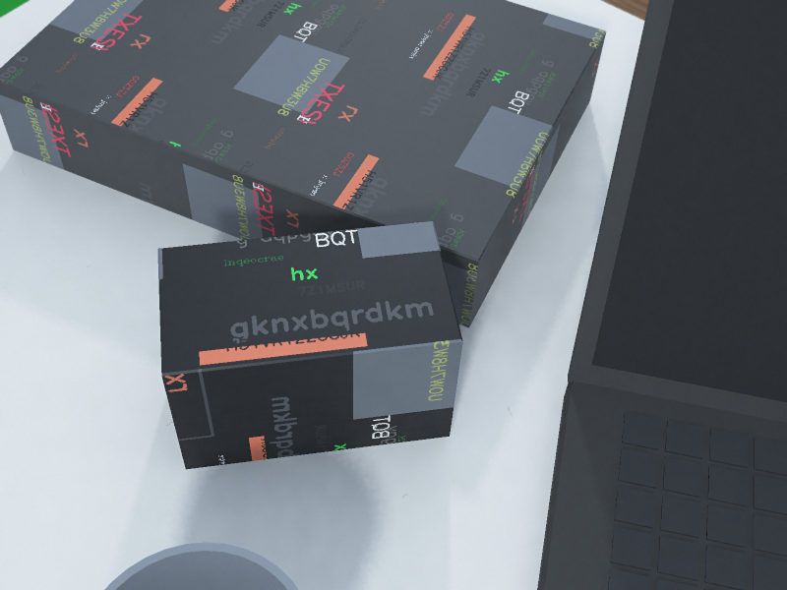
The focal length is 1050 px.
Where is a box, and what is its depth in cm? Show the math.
Position in the image: (308, 343)
Endpoints: (162, 359), (459, 330)
Size in the image = √((459 - 162)² + (359 - 330)²) = 298 px
Actual size ≈ 11.7 cm
Depth = focal length × actual size / size in the image = 1050 × 11.7 / 298 = 41.2 cm
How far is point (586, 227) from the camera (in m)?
0.556
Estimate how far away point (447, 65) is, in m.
0.554
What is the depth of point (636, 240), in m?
0.454
